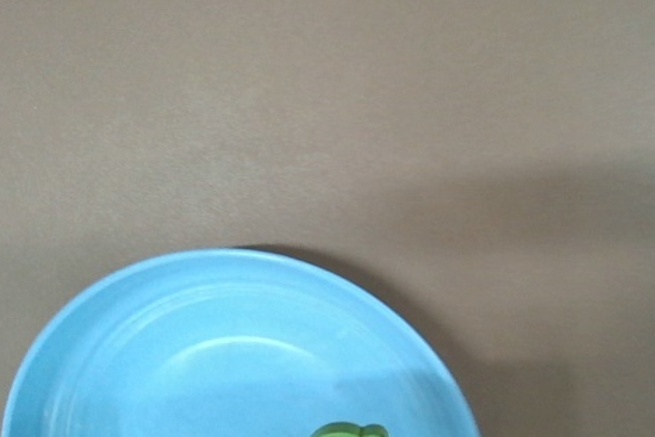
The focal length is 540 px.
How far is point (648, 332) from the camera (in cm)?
21.8
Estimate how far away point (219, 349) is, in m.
0.230
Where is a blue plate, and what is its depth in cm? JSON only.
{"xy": [156, 398], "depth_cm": 23.6}
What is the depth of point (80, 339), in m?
0.223
